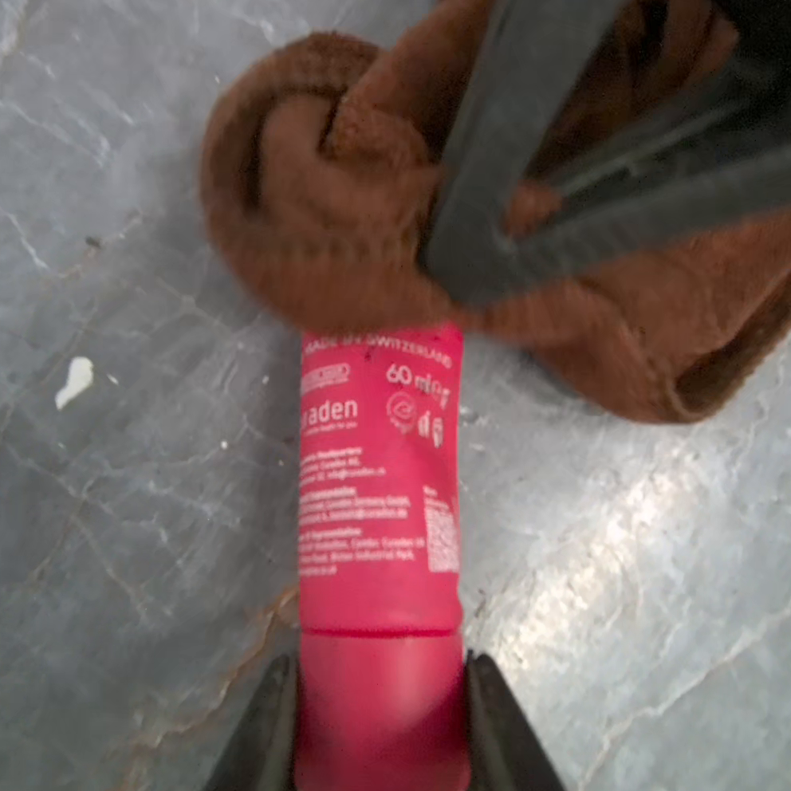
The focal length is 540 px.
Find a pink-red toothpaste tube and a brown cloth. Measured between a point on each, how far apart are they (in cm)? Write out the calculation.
Pink-red toothpaste tube: at (380, 761), depth ≈ 7.7 cm
Brown cloth: at (328, 129), depth ≈ 10.6 cm
Difference in the image plane ≈ 9.8 cm
Depth difference = 10.6 - 7.7 = 2.9 cm
Straight-line distance = √(difference in the image plane² + depth difference²) = √(9.8² + 2.9²) = 10.2 cm
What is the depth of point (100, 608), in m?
0.113
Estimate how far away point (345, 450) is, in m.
0.091
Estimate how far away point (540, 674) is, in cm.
11.7
